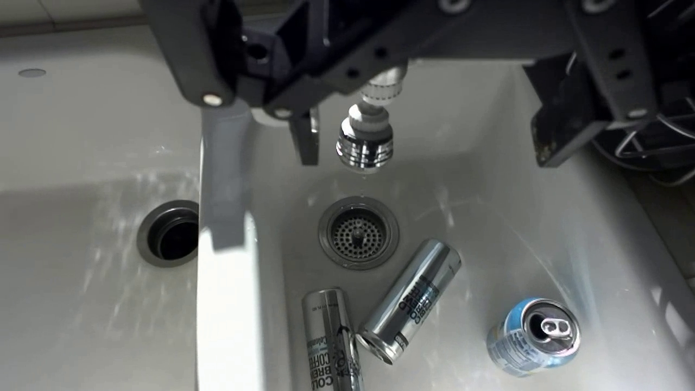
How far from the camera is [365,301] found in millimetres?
410

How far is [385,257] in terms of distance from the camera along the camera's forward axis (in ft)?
1.414
